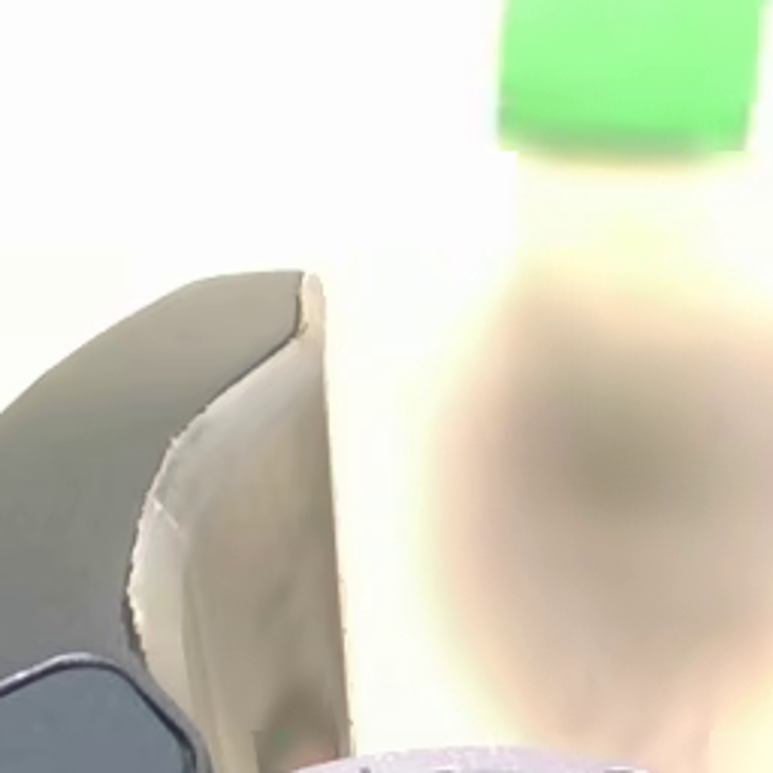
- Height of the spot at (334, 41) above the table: 0.000 meters.
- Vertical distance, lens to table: 0.234 meters.
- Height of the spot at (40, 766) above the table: 0.180 meters.
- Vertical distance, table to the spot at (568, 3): 0.038 meters.
